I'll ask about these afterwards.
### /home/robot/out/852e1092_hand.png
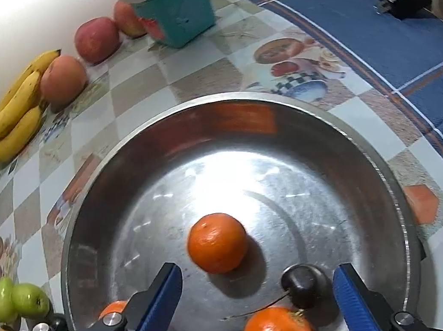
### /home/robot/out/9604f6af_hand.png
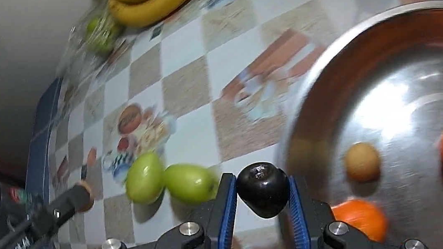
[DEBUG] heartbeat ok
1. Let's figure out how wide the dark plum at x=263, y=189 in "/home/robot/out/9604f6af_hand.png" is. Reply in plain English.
The span of the dark plum at x=263, y=189 in "/home/robot/out/9604f6af_hand.png" from edge to edge is 0.027 m.
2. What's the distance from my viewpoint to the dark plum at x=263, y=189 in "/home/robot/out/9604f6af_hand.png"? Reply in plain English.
Measured from the camera, the dark plum at x=263, y=189 in "/home/robot/out/9604f6af_hand.png" is 0.111 m away.
